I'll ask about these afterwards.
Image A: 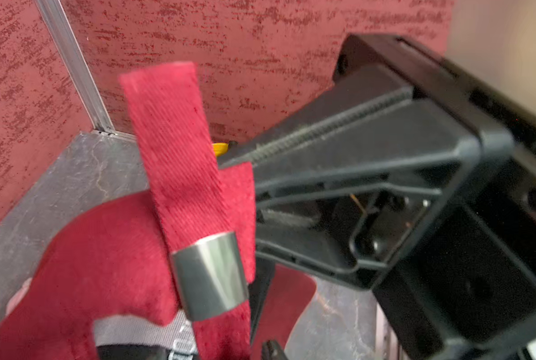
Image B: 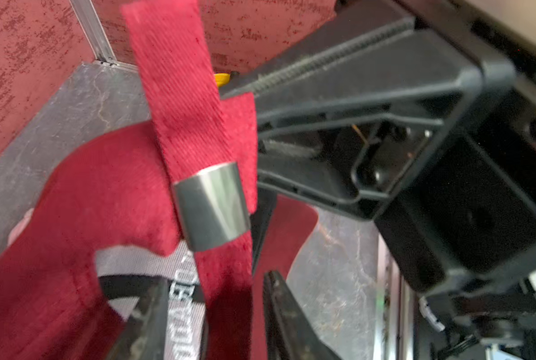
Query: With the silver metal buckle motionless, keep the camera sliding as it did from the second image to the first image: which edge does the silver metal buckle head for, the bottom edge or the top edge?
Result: the bottom edge
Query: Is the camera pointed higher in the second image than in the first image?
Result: no
